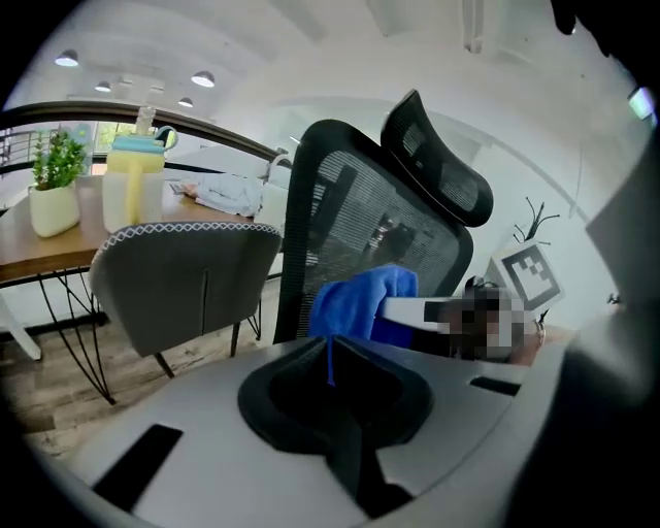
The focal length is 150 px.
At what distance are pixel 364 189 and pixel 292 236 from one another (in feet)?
0.435

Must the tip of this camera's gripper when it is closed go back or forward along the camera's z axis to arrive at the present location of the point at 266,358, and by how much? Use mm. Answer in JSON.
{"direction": "back", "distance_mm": 39}

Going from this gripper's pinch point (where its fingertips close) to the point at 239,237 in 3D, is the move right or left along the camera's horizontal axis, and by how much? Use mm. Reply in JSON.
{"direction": "left", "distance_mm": 144}

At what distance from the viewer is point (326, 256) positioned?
0.234 m

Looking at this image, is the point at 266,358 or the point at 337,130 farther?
the point at 337,130

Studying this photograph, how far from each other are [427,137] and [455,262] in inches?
13.73

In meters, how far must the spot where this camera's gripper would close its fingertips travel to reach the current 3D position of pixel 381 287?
0.068

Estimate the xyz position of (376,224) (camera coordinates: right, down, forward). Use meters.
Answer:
(0.082, -0.062, 0.253)

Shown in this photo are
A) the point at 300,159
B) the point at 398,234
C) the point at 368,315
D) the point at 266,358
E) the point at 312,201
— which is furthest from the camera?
the point at 398,234

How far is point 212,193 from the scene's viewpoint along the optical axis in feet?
1.417

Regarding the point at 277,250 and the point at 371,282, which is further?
the point at 277,250

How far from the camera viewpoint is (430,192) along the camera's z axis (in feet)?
0.865

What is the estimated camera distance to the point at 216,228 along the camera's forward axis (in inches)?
7.11

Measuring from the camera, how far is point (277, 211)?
41.9 centimetres

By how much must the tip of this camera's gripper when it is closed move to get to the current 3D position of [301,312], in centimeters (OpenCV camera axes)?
(-5.0, 2.9, 12.6)

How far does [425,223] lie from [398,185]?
112 millimetres

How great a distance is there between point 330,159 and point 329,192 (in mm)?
46

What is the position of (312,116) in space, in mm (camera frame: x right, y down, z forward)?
(-343, -3203, 2695)

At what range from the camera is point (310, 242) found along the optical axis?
21.7 centimetres

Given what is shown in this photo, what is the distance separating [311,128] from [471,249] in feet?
1.679

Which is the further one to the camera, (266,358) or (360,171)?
(360,171)

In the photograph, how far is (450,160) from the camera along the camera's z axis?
261 millimetres

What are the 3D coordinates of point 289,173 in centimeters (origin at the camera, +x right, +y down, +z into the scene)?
(-11.0, -24.4, 39.5)

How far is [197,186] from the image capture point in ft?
1.271

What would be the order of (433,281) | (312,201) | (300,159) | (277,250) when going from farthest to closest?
1. (433,281)
2. (277,250)
3. (312,201)
4. (300,159)

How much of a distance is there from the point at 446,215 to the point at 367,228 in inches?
8.75

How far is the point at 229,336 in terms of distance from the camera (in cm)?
78.0
